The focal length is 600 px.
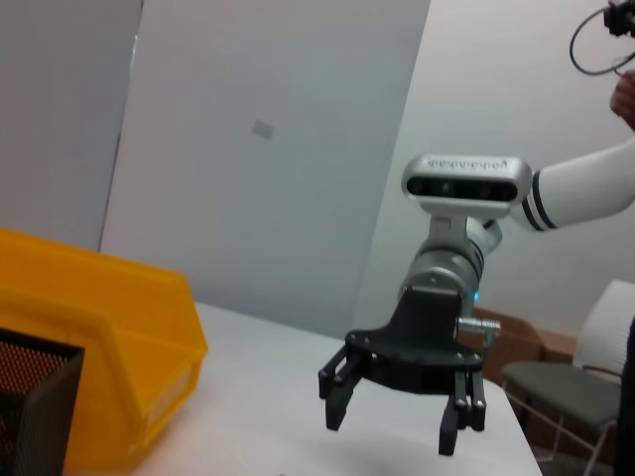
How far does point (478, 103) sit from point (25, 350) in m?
2.53

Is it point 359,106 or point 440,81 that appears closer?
point 359,106

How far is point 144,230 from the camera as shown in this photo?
89.8cm

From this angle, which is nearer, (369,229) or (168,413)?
(168,413)

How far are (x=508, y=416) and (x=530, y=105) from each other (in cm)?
220.0

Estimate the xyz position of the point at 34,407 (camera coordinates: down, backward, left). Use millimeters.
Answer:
(82, -301, 136)

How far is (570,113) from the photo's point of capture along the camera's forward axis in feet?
8.63

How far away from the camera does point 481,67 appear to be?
2.60m

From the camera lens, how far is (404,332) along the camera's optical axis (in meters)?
0.48

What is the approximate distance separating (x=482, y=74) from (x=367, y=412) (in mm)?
2274

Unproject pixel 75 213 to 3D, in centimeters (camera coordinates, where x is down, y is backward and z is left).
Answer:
(-3.6, -80.5, 31.1)

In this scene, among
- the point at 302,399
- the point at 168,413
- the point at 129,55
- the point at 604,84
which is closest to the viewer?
the point at 168,413

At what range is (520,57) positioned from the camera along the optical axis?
258.3 centimetres

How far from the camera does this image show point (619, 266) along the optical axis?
2.75 metres

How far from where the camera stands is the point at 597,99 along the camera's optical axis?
2.61m

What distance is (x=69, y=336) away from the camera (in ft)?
1.30

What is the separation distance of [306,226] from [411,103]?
6.137 ft

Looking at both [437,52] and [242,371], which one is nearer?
[242,371]

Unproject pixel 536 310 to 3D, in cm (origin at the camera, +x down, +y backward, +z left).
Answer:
(32.7, -281.8, -104.2)

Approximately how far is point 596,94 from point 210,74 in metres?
2.24

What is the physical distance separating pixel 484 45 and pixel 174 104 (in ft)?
6.71

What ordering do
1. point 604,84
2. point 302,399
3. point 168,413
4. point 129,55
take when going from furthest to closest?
point 604,84 > point 129,55 > point 302,399 > point 168,413

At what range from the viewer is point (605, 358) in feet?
7.23
